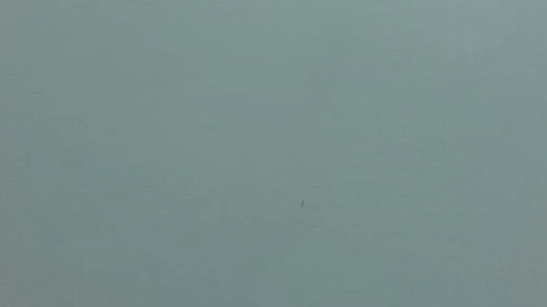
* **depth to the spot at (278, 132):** 385 mm
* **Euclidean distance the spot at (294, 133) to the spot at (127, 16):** 85 mm
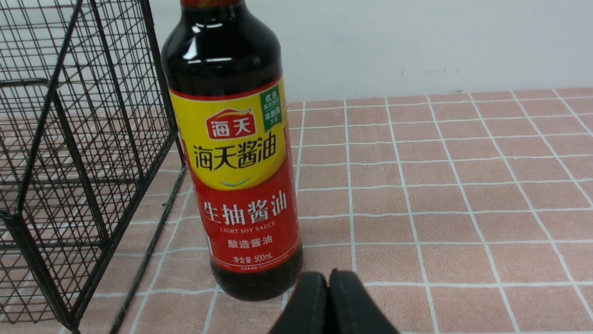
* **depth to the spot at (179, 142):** 499 mm
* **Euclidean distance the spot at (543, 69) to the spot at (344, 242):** 367 mm
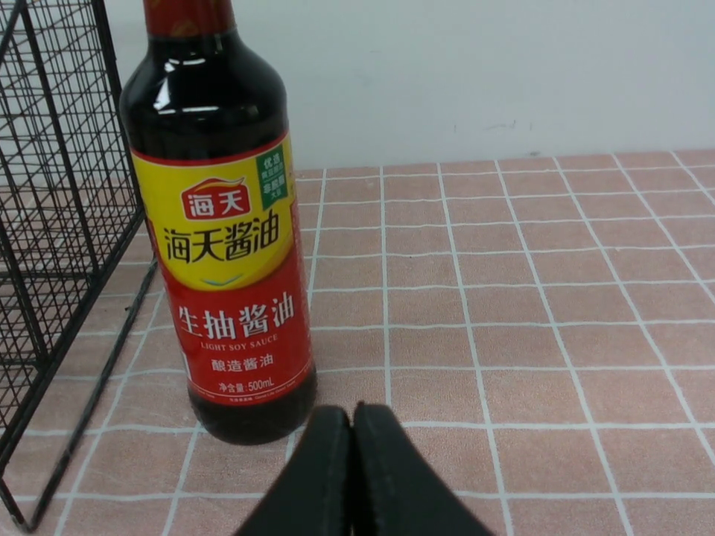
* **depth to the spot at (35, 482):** 306 mm
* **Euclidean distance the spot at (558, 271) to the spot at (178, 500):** 279 mm
